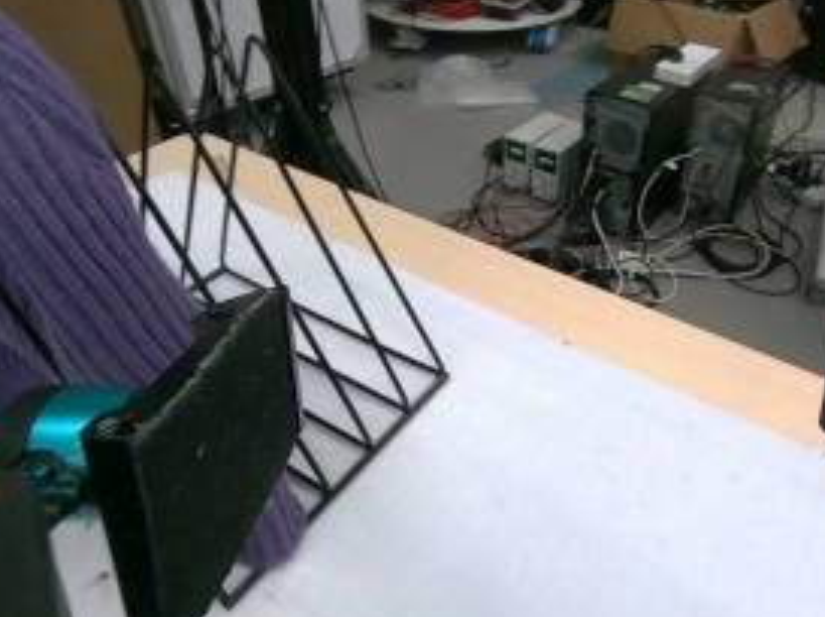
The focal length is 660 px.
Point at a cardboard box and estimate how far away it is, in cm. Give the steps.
Pixel: (660, 13)
Edges: (615, 14), (796, 19)
Size in pixels = √((796 − 615)² + (19 − 14)²) = 181 px
Real size ≈ 65.9 cm
Depth = focal length × real size ÷ size in pixels = 660 × 65.9 ÷ 181 = 240.3 cm
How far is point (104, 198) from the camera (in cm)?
19.4
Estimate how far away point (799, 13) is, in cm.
250.2
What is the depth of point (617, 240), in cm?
165.6
